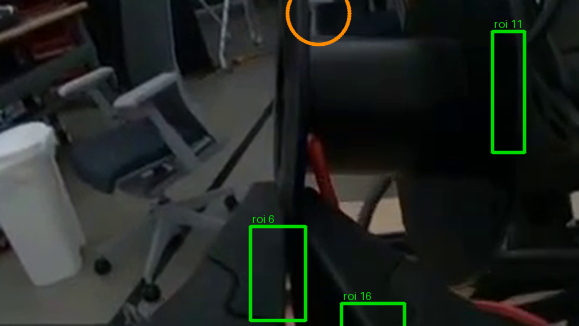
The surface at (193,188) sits 2.9 metres from the camera.
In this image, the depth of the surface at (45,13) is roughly 3.6 metres.
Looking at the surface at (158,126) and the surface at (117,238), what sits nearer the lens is the surface at (158,126).
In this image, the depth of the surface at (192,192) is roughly 2.9 metres.
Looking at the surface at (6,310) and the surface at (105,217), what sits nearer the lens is the surface at (6,310).
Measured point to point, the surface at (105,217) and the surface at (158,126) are 1.0 metres apart.
